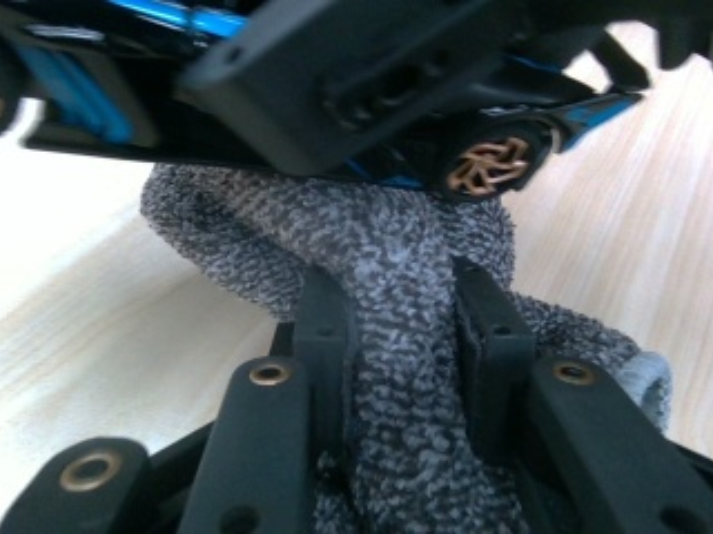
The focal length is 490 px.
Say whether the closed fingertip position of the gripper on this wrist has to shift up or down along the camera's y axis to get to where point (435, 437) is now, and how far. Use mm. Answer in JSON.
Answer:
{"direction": "down", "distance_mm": 19}

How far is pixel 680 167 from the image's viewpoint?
0.880 ft

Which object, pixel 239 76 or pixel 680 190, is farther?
pixel 680 190

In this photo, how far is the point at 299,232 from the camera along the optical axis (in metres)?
0.092

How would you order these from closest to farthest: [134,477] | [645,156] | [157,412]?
1. [134,477]
2. [157,412]
3. [645,156]

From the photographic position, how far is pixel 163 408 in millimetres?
143

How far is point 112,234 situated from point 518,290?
0.508ft

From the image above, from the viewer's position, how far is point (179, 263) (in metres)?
0.167

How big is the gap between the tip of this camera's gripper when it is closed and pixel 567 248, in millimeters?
134

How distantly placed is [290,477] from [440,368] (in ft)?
0.118

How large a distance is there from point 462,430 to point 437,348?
1.3 cm

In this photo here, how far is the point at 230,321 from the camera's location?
0.529 feet

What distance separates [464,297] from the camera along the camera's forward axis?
0.084m

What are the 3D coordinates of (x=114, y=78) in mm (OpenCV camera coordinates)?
(-31, -24, 61)

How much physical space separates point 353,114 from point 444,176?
0.033m

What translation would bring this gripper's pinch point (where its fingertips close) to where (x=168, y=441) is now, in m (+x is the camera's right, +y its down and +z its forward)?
(-0.062, 0.043, 0.025)

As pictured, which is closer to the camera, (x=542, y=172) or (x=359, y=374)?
(x=359, y=374)

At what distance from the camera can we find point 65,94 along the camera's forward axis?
62 mm

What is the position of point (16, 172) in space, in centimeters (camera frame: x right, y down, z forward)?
(-12.2, -3.4, 17.0)

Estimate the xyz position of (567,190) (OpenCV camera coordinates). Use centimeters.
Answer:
(10.2, -3.7, 23.5)

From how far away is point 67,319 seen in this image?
0.149 meters

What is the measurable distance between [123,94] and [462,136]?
0.055 m

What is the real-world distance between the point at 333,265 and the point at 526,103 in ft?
0.147

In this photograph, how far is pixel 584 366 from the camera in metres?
0.072

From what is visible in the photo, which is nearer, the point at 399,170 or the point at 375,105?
the point at 375,105

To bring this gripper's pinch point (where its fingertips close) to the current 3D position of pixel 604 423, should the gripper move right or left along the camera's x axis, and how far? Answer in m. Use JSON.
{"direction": "right", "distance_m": 0.022}

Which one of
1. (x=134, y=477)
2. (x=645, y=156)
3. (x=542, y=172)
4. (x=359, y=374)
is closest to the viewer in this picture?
(x=134, y=477)
